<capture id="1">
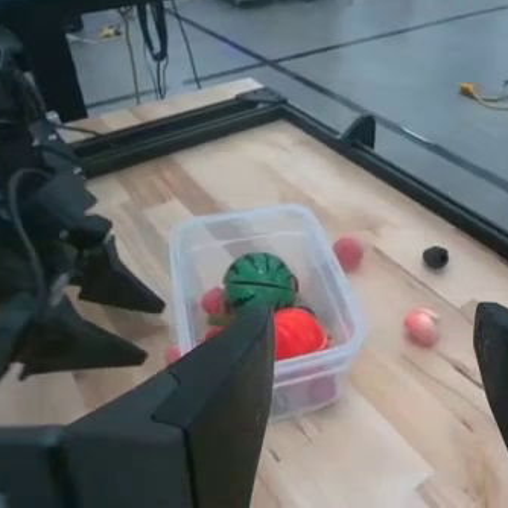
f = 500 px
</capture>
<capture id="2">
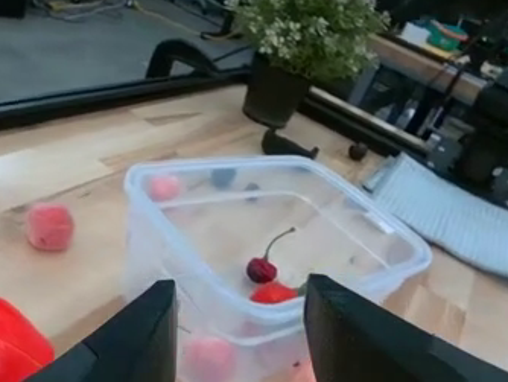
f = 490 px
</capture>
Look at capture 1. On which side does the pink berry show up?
Right
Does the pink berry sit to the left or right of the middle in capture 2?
Left
